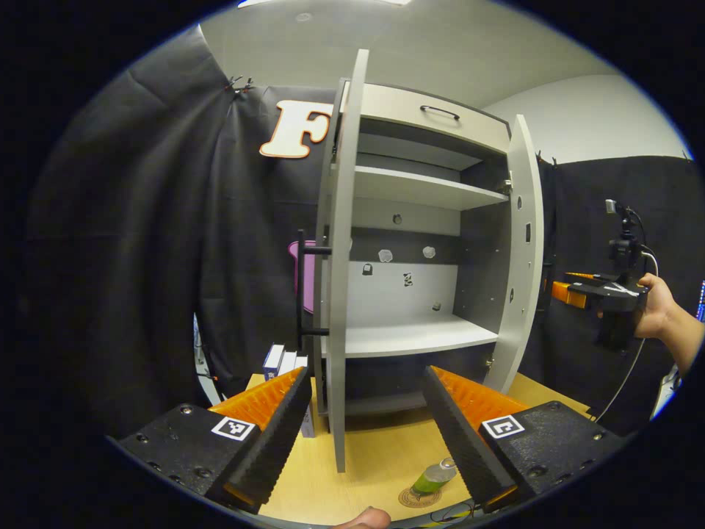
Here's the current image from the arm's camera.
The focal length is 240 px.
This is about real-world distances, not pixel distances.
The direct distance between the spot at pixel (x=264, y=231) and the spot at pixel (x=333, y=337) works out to 659 mm.
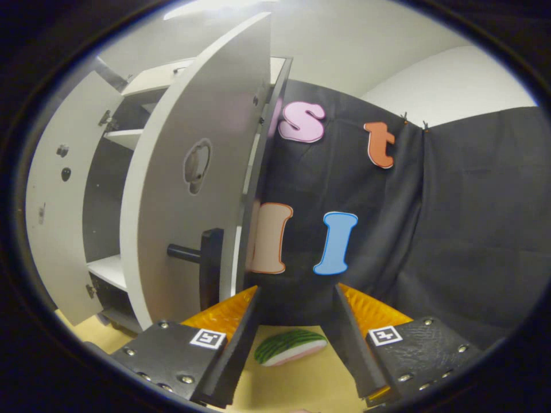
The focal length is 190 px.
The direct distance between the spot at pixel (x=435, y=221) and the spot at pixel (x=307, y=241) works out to 675 mm.
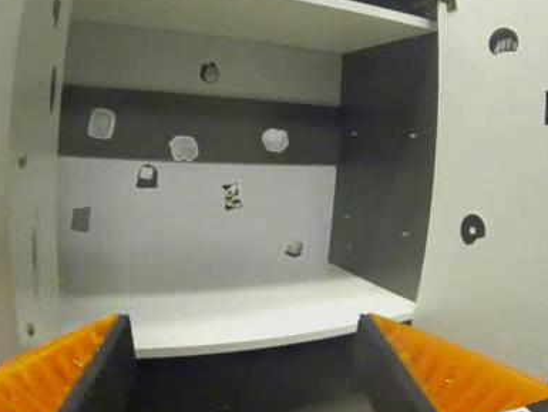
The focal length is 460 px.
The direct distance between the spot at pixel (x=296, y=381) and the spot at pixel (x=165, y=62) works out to 626 mm.
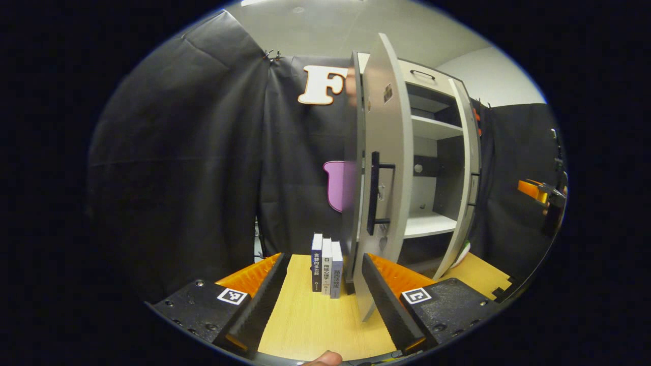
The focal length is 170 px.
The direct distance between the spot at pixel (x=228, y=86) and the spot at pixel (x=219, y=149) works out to 278 mm.
